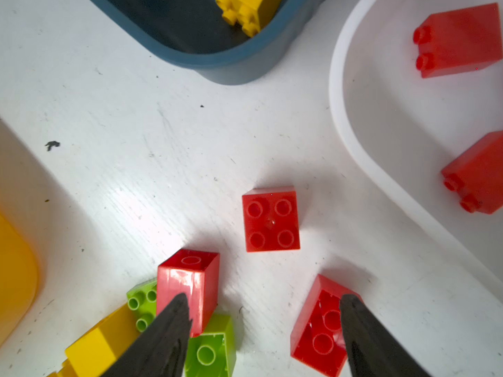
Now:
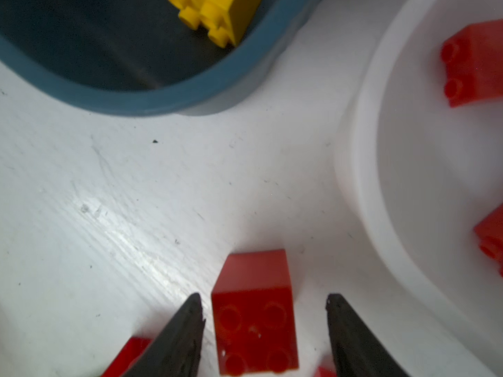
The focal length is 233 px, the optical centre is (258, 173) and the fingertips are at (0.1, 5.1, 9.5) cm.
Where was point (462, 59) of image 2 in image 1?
[426, 40]
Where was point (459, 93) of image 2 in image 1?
[425, 66]
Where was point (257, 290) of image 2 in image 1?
[273, 193]
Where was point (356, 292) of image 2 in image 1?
[348, 218]
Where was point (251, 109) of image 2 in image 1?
[271, 82]
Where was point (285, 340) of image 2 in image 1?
[290, 225]
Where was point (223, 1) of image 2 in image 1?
[254, 3]
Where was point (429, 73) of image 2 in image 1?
[408, 54]
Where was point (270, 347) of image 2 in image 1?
[280, 229]
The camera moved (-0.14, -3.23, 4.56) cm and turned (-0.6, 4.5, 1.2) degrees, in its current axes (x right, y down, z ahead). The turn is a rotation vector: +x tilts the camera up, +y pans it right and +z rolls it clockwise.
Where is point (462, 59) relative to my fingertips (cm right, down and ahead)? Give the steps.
In image 1: (426, 40)
Lens distortion: small
Corrected for the turn = (426, 40) rotated by (0.6, -4.5, -1.2) degrees = (398, 40)
Parallax in x = 398 - 462 = -64 px
Pixels from centre = 398 - 258 = 140 px
Depth = (focal length * move right - pixels from centre * move ahead) / parallax = (233 * (-0.14) - 140 * 4.56) / (-64) = (-32.62 - 638.4) / (-64) = -671.02 / (-64) = 10.5 cm
Right of the camera ≈ 9.2 cm
Down from the camera ≈ -4.8 cm
From the fingertips = (right, down, depth) - fingertips = (9.2, -4.8, 10.5) - (0.1, 5.1, 9.5) = (9.1, -9.9, 1.0) cm
Between the fingers? no
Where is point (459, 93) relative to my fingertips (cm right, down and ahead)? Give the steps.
In image 1: (425, 66)
Lens distortion: small
Corrected for the turn = (425, 66) rotated by (0.6, -4.5, -1.2) degrees = (397, 65)
Parallax in x = 397 - 459 = -62 px
Pixels from centre = 397 - 258 = 139 px
Depth = (focal length * move right - pixels from centre * move ahead) / parallax = (233 * (-0.14) - 139 * 4.56) / (-62) = (-32.62 - 633.84) / (-62) = -666.46 / (-62) = 10.7 cm
Right of the camera ≈ 9.3 cm
Down from the camera ≈ -3.5 cm
From the fingertips = (right, down, depth) - fingertips = (9.3, -3.5, 10.7) - (0.1, 5.1, 9.5) = (9.2, -8.6, 1.2) cm
Between the fingers? no
